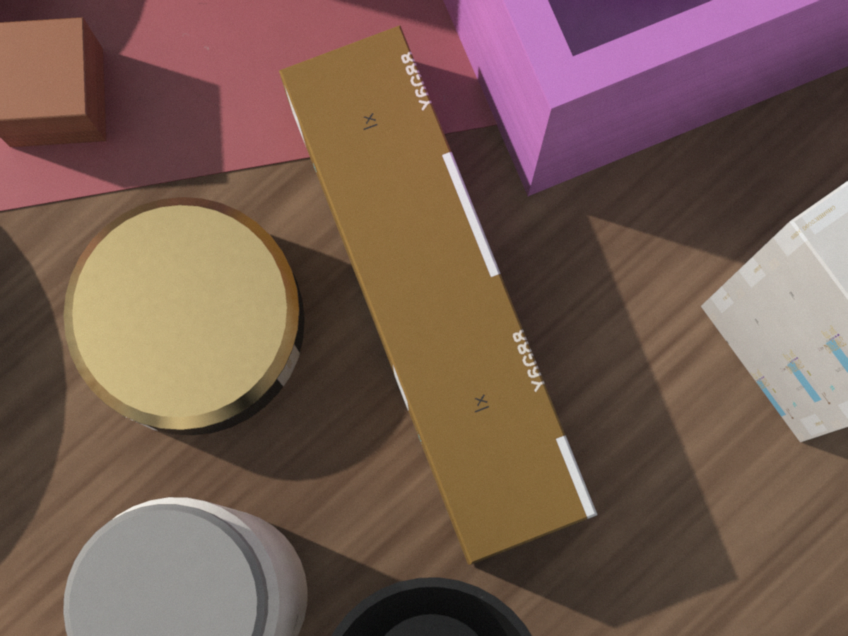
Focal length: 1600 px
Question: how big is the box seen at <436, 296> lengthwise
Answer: 0.190 meters

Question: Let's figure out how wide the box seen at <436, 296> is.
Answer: 0.048 meters

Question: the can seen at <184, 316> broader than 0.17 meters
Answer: No

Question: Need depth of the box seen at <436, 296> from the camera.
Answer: 0.570 meters

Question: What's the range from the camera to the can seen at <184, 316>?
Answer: 0.575 meters

